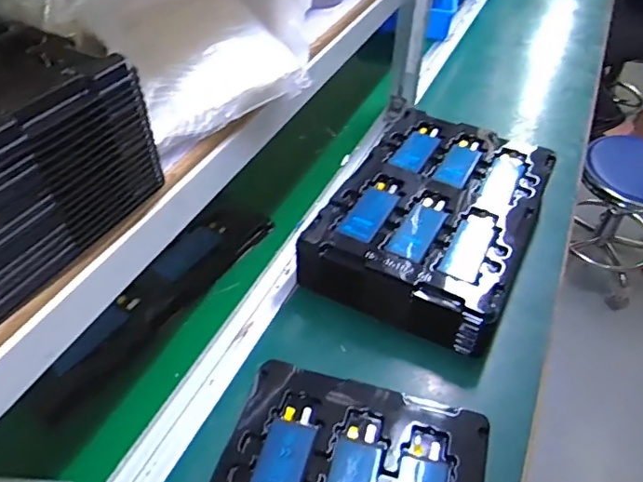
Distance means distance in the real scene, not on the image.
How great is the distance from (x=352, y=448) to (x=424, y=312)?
0.524ft

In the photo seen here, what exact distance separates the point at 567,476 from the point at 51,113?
5.387ft

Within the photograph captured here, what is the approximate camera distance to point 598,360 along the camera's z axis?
148.8cm

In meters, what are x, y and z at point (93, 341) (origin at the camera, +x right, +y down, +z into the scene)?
(-0.237, 0.105, 0.589)

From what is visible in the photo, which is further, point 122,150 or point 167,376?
point 167,376

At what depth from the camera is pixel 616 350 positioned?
4.795ft

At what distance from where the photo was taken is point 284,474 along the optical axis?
471 millimetres

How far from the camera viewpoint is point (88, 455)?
51.0 centimetres

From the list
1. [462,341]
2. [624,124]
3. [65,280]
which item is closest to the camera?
[65,280]

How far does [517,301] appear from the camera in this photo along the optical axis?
613 mm

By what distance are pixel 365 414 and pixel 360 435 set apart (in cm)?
2.0

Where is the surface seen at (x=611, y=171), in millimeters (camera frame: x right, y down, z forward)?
(773, -185, 1373)

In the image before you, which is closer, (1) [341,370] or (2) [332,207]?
(1) [341,370]

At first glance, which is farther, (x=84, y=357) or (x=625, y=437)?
(x=625, y=437)

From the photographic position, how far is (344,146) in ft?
2.748

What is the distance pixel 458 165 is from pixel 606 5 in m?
0.984

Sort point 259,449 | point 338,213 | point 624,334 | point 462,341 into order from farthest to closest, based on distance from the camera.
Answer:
1. point 624,334
2. point 338,213
3. point 462,341
4. point 259,449

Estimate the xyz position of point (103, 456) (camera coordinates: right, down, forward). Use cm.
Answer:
(-19.7, 19.7, 51.1)

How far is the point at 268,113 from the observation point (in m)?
0.538

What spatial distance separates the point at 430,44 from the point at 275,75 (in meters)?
0.725

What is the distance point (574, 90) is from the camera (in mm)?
931

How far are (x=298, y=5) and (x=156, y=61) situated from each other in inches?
5.88

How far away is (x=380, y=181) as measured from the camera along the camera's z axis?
67.9cm
